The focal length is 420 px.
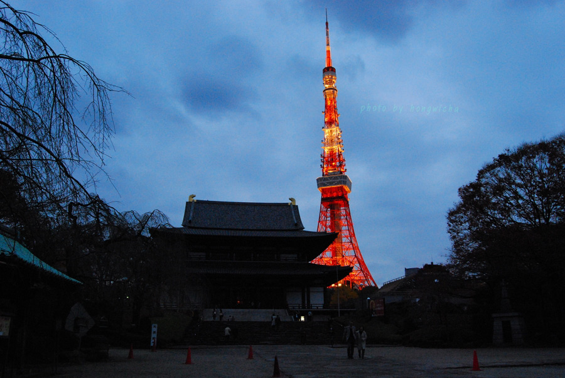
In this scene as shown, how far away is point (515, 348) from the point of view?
20.7 m

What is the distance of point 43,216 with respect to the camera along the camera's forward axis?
244 inches

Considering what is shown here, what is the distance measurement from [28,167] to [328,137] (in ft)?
243

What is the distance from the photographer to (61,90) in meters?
4.96

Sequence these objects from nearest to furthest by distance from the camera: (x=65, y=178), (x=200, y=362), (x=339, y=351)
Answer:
(x=65, y=178)
(x=200, y=362)
(x=339, y=351)

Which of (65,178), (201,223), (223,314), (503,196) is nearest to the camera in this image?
(65,178)

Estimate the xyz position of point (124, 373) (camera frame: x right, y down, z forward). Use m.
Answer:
(-4.51, 5.26, 12.05)

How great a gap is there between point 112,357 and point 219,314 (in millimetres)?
17026

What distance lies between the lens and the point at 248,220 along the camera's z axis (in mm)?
45906

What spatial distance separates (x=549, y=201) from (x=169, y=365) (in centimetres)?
2163

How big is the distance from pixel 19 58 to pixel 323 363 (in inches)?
533

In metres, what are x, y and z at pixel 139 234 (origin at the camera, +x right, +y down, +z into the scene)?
(-5.04, 1.61, 14.89)

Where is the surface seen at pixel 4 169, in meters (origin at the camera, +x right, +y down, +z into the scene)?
(-3.70, -0.26, 5.61)

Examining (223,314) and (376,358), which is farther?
(223,314)

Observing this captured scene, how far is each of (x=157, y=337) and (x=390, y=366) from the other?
15.0 m

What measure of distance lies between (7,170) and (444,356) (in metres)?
17.2

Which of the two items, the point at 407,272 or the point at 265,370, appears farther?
the point at 407,272

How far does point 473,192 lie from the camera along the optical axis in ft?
86.9

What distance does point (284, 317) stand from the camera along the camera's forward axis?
114ft

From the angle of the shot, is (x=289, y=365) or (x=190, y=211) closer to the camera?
(x=289, y=365)

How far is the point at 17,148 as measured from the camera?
15.5ft

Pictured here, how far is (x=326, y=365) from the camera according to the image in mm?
14070

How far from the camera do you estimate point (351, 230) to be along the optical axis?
69.8m
